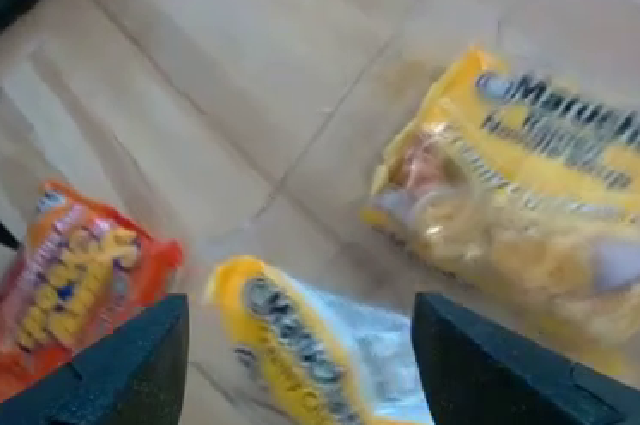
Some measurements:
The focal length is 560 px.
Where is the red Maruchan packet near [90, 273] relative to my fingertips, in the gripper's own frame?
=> 10.5 centimetres left, 7.5 centimetres down and 18.3 centimetres forward
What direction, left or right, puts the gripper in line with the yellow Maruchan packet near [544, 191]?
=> Right
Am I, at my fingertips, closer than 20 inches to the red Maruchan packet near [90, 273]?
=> Yep
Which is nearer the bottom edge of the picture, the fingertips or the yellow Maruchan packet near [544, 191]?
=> The fingertips
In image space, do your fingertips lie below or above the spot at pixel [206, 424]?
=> Above
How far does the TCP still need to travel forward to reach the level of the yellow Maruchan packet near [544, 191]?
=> 14.6 centimetres
